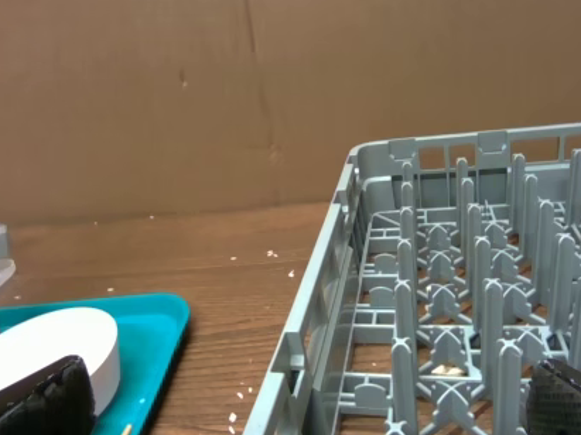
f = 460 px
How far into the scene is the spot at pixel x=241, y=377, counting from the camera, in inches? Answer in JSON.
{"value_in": 14.4}

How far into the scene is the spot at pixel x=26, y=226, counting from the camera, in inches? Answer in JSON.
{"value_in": 30.4}

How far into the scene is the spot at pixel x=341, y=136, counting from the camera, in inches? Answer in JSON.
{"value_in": 23.5}

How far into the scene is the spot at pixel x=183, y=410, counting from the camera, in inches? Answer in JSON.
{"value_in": 13.5}

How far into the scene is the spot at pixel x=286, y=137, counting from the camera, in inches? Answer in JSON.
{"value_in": 24.1}

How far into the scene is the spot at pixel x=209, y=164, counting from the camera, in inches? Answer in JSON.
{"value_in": 25.6}

